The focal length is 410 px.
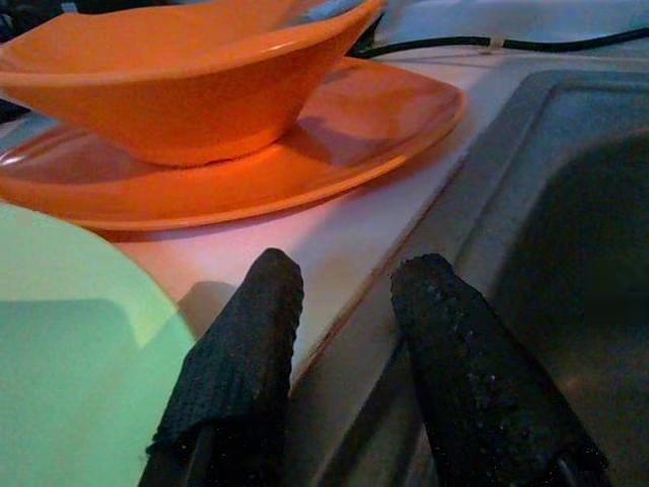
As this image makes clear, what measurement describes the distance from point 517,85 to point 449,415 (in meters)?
0.24

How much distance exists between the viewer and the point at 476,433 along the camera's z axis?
6.0cm

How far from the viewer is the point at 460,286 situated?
8.4 cm

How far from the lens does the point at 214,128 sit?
0.16 metres

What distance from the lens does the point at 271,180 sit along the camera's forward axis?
17.7 cm

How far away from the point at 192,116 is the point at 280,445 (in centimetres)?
12.0

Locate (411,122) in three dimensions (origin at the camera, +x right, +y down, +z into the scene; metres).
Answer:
(0.042, -0.055, 0.188)

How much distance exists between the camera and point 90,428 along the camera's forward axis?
0.09 meters

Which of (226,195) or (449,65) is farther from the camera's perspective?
(449,65)

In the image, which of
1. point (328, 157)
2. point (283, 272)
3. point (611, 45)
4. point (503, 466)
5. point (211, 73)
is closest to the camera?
point (503, 466)

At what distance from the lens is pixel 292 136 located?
207 mm

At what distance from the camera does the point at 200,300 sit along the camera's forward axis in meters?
0.12

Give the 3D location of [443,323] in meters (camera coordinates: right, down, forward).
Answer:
(0.023, 0.016, 0.076)

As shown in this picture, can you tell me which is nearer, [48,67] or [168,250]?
[168,250]

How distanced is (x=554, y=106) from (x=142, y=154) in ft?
0.68

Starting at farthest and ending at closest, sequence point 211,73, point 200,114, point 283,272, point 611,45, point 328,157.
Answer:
point 611,45 → point 328,157 → point 200,114 → point 211,73 → point 283,272

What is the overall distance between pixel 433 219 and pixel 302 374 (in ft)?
0.24

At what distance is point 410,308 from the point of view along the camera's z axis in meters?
0.09

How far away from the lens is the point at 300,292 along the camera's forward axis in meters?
0.10

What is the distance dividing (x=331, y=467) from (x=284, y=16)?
0.816 ft

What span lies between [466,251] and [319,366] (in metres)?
0.06

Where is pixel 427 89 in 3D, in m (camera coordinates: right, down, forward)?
(0.055, -0.077, 0.206)

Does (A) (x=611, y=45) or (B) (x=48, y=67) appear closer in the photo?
(B) (x=48, y=67)
